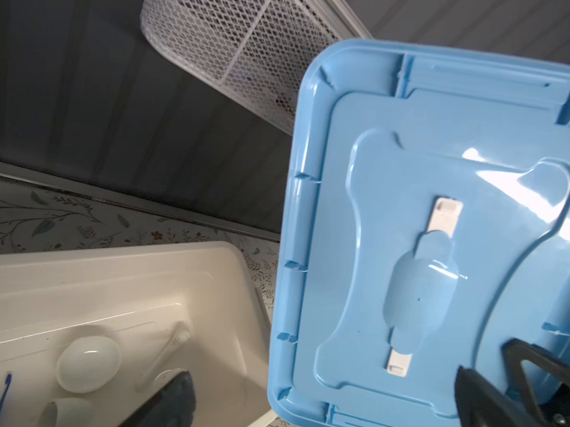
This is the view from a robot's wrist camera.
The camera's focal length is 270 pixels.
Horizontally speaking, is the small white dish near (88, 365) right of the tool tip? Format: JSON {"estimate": false}
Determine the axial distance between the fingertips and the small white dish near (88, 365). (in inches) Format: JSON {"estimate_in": 7.3}
